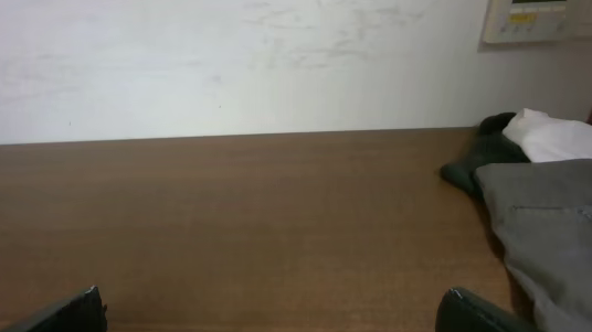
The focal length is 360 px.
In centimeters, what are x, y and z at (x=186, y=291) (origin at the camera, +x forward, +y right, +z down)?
(31.7, -10.0, 11.5)

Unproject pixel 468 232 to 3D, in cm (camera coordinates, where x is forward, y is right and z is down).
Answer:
(39.5, 18.4, 7.1)

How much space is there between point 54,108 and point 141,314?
460 millimetres

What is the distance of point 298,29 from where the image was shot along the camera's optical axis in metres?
0.553

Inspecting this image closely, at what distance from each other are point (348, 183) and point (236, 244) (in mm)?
181

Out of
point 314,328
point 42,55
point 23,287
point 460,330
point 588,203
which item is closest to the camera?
point 460,330

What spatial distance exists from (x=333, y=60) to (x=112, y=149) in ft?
1.291

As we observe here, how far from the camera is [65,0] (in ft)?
1.657

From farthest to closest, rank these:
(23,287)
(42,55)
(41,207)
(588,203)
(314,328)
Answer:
(42,55) → (41,207) → (588,203) → (23,287) → (314,328)

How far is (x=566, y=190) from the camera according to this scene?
1.334ft

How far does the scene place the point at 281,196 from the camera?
455 millimetres

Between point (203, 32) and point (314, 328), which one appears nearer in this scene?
point (314, 328)

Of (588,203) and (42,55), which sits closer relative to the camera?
(588,203)

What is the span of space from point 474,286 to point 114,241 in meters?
0.361

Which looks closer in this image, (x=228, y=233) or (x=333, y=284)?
(x=333, y=284)

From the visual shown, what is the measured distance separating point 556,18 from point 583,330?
49.0 centimetres

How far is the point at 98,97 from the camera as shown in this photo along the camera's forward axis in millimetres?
577

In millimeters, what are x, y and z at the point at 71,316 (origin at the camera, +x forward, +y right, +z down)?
(76, -50, 34)

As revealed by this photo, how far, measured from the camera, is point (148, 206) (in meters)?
0.435

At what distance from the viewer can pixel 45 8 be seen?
50.7 cm

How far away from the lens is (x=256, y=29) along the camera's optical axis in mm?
548

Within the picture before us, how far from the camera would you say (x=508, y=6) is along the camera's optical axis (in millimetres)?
553
